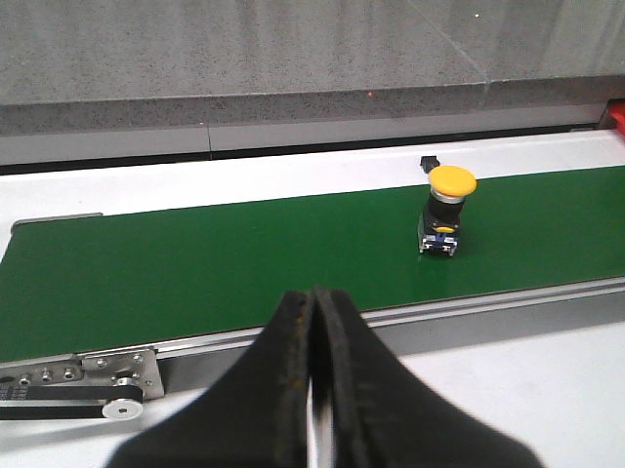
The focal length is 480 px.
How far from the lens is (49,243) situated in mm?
421

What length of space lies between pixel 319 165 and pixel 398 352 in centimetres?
29.2

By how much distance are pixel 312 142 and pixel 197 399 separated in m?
0.602

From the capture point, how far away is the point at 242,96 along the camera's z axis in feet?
1.919

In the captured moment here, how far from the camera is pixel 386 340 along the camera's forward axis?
43.9cm

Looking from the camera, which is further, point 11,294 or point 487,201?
point 487,201

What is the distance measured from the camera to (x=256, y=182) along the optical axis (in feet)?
1.996

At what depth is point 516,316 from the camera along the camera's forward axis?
461mm

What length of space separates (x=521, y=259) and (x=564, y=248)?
4.7 centimetres

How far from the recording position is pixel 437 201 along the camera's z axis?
39.4 centimetres

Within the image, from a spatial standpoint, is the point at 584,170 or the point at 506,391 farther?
the point at 584,170

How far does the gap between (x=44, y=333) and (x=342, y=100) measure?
419 mm

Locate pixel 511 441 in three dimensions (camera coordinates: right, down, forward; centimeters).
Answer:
(2.5, 2.9, 6.0)

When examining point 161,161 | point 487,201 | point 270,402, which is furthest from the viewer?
point 161,161

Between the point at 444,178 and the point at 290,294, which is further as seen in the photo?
the point at 444,178

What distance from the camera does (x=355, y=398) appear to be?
0.071 m

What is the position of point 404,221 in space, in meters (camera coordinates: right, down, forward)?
(0.087, 0.009, 0.456)

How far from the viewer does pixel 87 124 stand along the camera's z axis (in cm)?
57.8

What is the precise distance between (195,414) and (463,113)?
2.190ft

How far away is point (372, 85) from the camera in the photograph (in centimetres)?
61.2

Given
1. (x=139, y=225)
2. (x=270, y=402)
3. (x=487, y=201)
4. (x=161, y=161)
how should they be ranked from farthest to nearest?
(x=161, y=161)
(x=487, y=201)
(x=139, y=225)
(x=270, y=402)

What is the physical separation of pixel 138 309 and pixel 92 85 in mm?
343

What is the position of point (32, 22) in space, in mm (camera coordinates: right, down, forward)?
(-427, -289, 734)
